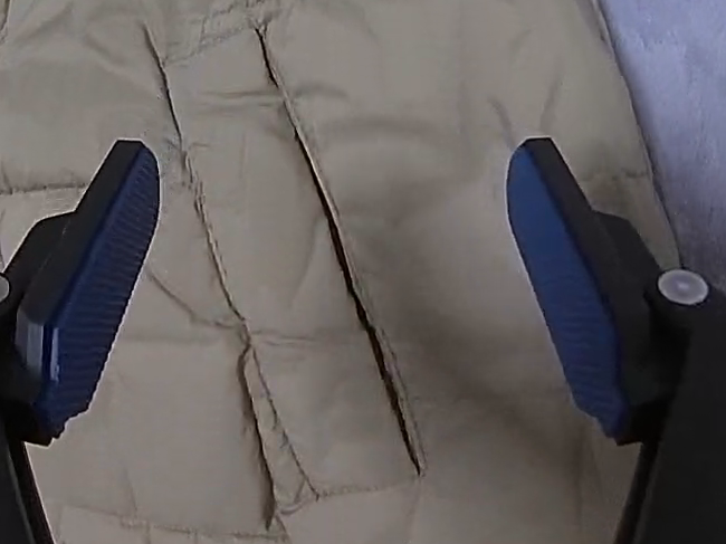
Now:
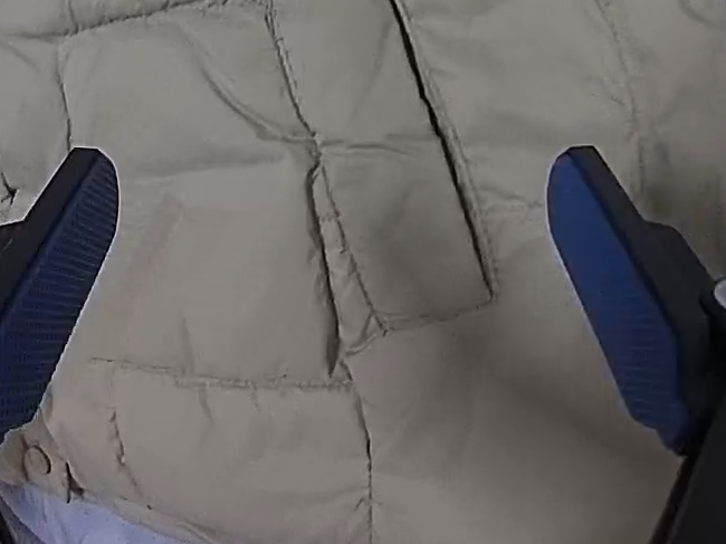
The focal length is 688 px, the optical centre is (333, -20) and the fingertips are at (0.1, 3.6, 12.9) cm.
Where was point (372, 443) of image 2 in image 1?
out of view
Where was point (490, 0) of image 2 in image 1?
[420, 204]
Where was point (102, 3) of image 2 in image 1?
[33, 171]
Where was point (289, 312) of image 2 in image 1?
[226, 473]
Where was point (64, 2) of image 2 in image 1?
out of view
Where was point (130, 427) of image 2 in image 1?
out of view
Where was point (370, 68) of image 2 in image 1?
[299, 263]
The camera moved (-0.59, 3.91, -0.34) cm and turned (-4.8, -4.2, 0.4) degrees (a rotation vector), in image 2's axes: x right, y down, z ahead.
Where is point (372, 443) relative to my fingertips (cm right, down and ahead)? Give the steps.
In image 1: out of view, so can't triangulate
Estimated depth ~ 17.0 cm
Right of the camera ~ 1.2 cm
Down from the camera ~ 13.7 cm
Offset = (right, down, depth) - fingertips = (1.2, 13.7, 17.0) - (0.1, 3.6, 12.9) = (1.1, 10.1, 4.1) cm
Between the fingers? no
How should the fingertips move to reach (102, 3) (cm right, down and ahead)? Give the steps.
In image 1: (33, 171)
Lens distortion: too large to triangulate
Estimated depth ~ 22.8 cm
Right of the camera ~ -8.0 cm
Down from the camera ~ 0.8 cm
Offset = (right, down, depth) - fingertips = (-8.0, 0.8, 22.8) - (0.1, 3.6, 12.9) = (-8.1, -2.8, 9.9) cm
Between the fingers? no
